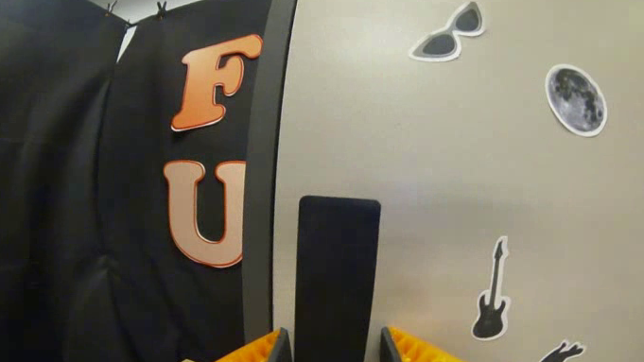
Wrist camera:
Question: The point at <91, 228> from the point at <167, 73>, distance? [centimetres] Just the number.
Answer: 62.1

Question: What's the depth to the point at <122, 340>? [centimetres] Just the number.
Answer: 76.3

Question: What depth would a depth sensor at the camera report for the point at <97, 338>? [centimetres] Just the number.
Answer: 68.7

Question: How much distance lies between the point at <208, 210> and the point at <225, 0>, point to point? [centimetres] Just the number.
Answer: 82.9

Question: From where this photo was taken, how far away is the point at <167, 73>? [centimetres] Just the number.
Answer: 87.4

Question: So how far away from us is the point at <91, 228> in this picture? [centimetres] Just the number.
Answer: 78.1

